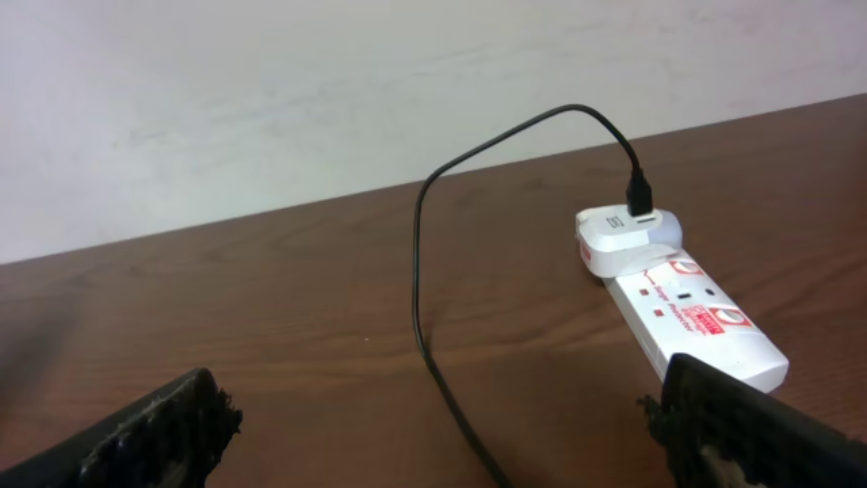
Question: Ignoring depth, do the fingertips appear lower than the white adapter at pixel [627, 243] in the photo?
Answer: Yes

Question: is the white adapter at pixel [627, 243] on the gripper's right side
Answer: Yes

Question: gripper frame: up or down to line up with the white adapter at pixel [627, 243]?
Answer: Down

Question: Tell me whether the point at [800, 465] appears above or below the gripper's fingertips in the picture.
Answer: Below

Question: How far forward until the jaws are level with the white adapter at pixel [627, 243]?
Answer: About 0.216 meters

